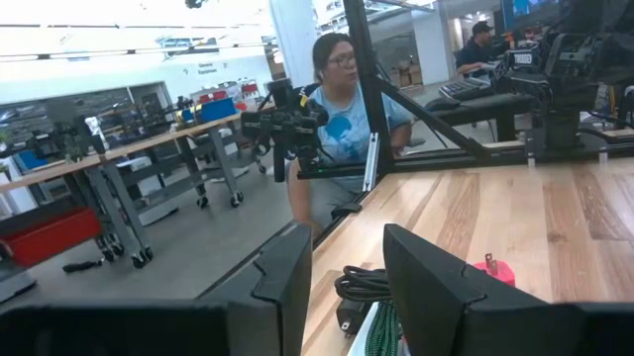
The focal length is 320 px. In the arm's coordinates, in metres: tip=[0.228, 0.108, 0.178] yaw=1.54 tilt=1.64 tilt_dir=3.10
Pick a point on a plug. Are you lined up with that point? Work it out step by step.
Plug: pixel (353, 311)
Where the gripper would land if it went straight down: below the image
Error right in the image ≈ -0.011 m
Error up in the image ≈ 0.178 m
Image right, in the arm's axes = (cos(yaw), sin(yaw)) = (cos(1.54), sin(1.54)) = (0.031, 1.000)
Image up, in the arm's axes = (-sin(yaw), cos(yaw)) = (-1.000, 0.031)
Move = error right × image right + error up × image up = -0.011 × (0.031, 1.000) + 0.178 × (-1.000, 0.031) = (-0.178, -0.005) m
Target = tip + move = (0.228, 0.108) + (-0.178, -0.005) = (0.050, 0.103) m
Length of the move = √((-0.178)² + (-0.005)²) = 0.178 m
Lined up (within 0.02 m)? 0.178 ≥ 0.02, so no
